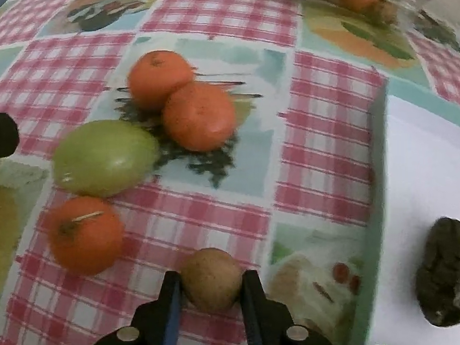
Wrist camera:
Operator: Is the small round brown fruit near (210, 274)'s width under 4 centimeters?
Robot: yep
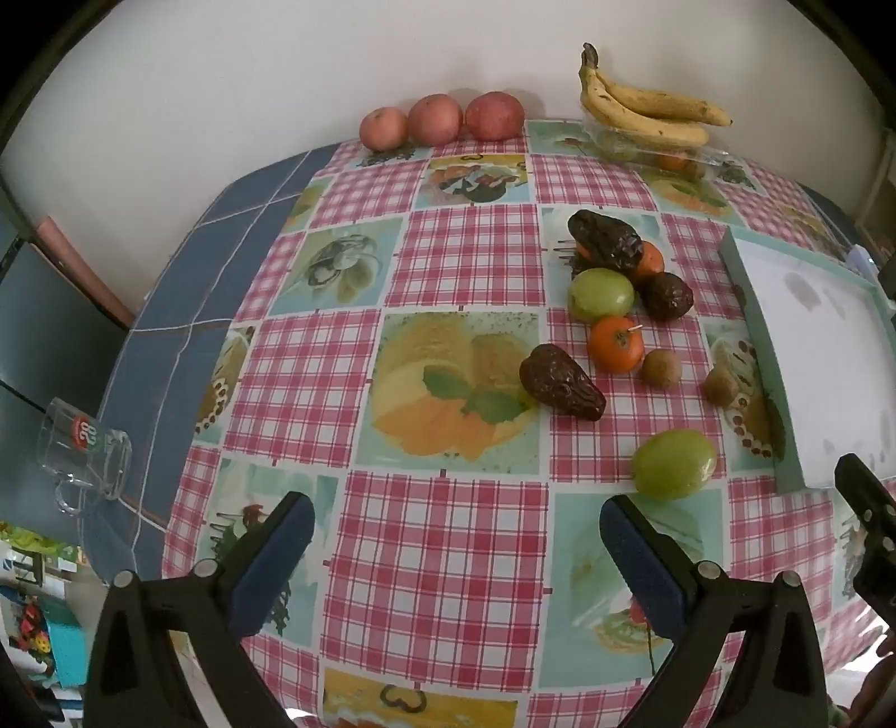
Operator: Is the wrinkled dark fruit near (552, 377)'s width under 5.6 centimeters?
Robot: yep
